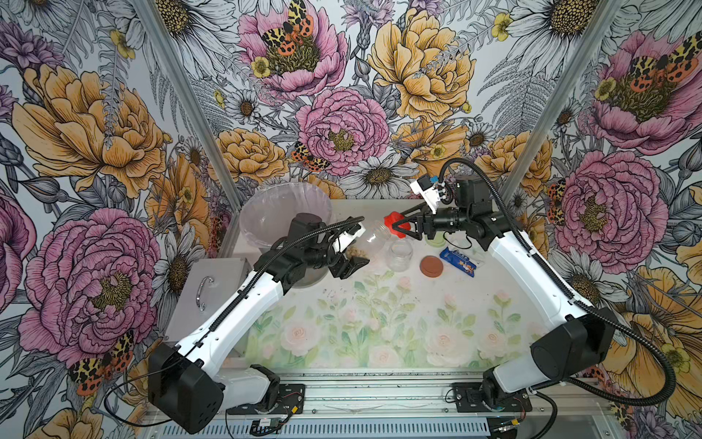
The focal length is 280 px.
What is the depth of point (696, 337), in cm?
55.7
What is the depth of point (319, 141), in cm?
104.6
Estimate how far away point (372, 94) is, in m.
0.914
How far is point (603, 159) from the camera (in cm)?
76.7
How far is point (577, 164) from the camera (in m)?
0.854
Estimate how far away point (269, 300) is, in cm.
51.4
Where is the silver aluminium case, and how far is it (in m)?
(206, 281), 0.777 m
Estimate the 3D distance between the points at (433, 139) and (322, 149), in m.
0.422
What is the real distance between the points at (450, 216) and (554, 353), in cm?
31.9
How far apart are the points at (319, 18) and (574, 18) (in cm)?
69.9
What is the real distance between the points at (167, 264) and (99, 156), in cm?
33.9
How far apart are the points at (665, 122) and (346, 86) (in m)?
0.801
